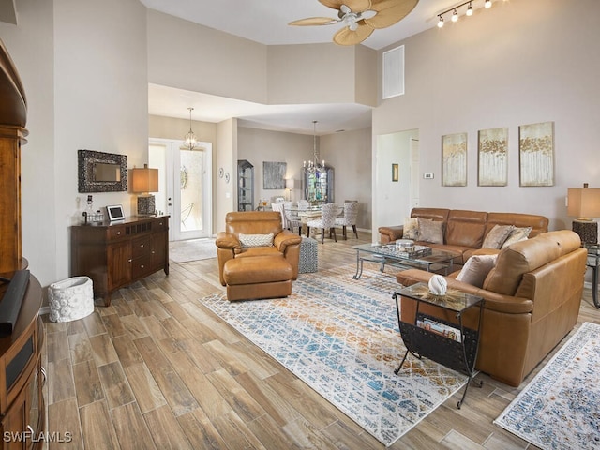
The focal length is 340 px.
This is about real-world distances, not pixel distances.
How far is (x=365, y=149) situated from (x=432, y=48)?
392cm

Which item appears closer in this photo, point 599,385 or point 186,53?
point 599,385

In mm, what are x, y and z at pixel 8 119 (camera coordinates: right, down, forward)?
(-1741, -631, 2049)

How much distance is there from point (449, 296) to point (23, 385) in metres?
2.28

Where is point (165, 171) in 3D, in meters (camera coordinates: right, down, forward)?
(-3.07, -1.23, 7.82)

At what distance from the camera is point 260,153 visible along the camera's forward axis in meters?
9.80

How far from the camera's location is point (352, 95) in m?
6.52

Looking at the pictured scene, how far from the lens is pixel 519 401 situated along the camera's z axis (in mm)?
2143

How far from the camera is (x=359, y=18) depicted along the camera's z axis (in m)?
3.35

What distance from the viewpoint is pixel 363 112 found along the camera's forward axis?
24.7 ft

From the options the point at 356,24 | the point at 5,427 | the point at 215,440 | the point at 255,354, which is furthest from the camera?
the point at 356,24

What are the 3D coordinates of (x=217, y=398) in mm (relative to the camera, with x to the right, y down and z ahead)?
(-527, 1116, 2199)

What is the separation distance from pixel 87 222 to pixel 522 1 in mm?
6527

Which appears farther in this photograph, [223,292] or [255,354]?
[223,292]

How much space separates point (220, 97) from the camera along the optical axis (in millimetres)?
6160

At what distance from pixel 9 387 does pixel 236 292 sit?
2.83 metres

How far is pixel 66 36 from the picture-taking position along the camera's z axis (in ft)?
12.4

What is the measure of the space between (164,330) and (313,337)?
4.65 ft

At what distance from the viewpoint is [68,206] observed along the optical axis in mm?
3918

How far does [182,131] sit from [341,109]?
3.73 metres

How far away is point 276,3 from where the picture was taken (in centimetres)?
515

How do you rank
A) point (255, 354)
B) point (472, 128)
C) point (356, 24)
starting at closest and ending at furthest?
point (255, 354)
point (356, 24)
point (472, 128)

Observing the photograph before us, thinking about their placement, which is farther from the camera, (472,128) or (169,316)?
(472,128)
